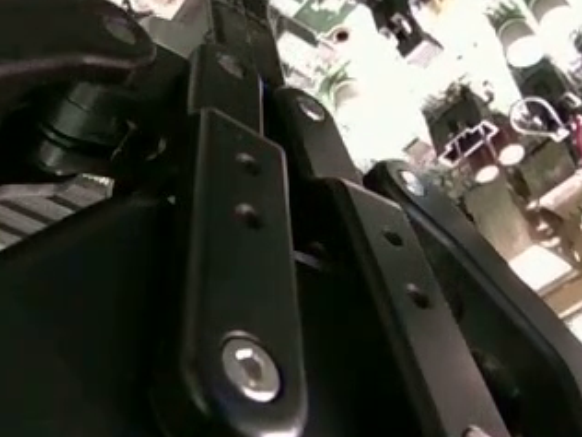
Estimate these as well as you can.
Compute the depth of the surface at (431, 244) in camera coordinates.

121 millimetres

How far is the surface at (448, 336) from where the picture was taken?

92 millimetres

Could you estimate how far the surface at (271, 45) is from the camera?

144 millimetres

